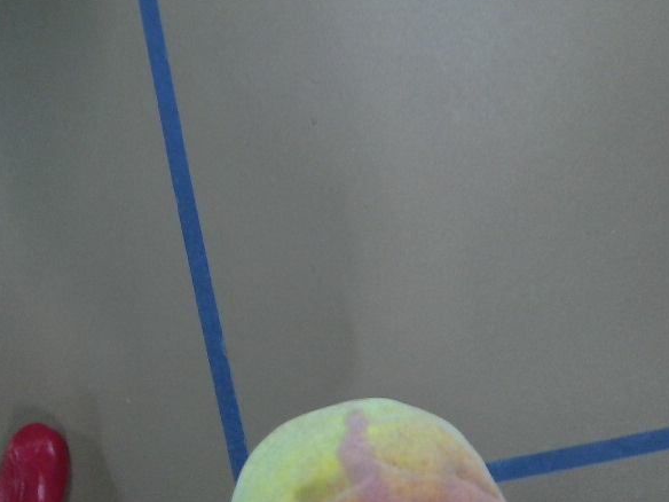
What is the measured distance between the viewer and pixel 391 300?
266 millimetres

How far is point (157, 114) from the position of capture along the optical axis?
0.921 feet

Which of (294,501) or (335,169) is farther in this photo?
(335,169)

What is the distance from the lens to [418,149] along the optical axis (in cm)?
27.0

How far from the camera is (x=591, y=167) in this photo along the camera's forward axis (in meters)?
0.263

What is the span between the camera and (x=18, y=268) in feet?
0.924

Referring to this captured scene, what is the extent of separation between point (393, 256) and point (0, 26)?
0.253m

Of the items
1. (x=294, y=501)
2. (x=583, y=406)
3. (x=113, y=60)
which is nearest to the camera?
(x=294, y=501)

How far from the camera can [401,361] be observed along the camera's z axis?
0.264m

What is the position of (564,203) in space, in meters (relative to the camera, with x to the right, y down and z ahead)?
(0.114, -0.024, 0.263)

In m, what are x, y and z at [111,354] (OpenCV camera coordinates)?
(-0.116, 0.054, 0.275)

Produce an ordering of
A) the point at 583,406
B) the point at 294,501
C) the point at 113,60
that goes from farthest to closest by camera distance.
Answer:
the point at 113,60, the point at 583,406, the point at 294,501

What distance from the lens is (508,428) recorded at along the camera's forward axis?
10.17 inches

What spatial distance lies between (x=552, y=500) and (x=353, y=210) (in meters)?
0.170

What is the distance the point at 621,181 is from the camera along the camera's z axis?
0.262 m

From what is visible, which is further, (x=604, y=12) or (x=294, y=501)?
(x=604, y=12)

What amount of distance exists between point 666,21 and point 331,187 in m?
0.187

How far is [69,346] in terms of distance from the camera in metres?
0.277

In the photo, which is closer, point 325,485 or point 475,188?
point 325,485

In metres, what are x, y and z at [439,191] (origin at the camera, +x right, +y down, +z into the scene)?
(0.053, -0.030, 0.268)

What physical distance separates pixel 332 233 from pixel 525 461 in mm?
145

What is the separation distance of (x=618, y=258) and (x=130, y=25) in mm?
281

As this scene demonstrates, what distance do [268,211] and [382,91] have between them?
85mm
